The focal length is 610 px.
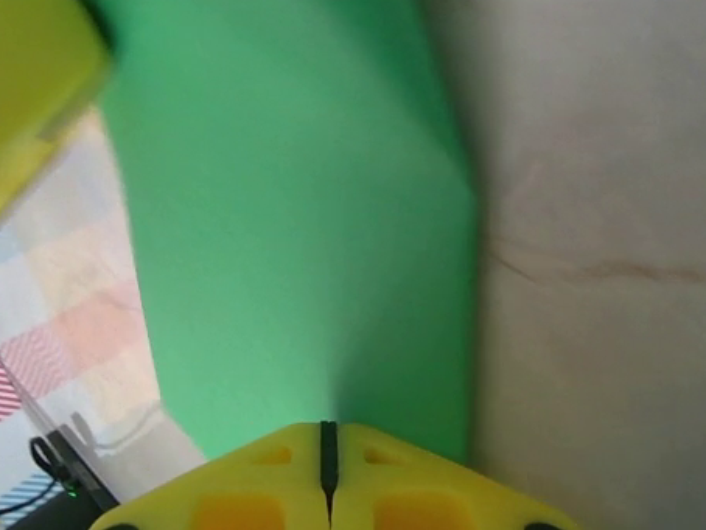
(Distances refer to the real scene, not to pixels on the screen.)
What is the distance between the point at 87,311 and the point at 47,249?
0.030m

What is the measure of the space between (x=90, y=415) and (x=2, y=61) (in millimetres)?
289

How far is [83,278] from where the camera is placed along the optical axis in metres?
0.206

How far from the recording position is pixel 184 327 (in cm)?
14.4

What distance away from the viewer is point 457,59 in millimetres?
57

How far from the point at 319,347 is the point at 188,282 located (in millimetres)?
44

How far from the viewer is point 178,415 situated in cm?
18.2

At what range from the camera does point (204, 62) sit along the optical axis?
0.283 feet

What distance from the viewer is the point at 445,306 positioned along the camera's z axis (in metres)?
0.073

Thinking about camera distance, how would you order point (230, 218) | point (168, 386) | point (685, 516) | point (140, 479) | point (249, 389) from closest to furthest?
1. point (685, 516)
2. point (230, 218)
3. point (249, 389)
4. point (168, 386)
5. point (140, 479)

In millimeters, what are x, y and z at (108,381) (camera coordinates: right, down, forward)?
(-103, 49, 255)

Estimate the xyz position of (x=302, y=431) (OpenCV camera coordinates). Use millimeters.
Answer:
(-7, 23, 87)

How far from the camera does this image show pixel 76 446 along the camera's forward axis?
18.45 inches

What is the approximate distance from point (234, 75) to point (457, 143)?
0.121ft

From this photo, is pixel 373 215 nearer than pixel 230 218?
Yes

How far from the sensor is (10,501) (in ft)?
2.386

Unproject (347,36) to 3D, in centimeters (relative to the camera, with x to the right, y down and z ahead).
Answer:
(-0.1, -2.4, 6.4)

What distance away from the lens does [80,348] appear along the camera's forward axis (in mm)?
268

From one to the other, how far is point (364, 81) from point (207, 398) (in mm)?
111

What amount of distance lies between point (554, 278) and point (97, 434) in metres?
0.352

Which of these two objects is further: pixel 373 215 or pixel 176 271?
pixel 176 271

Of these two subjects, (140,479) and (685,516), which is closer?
(685,516)

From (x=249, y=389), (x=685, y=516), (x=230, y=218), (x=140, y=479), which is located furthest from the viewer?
(x=140, y=479)
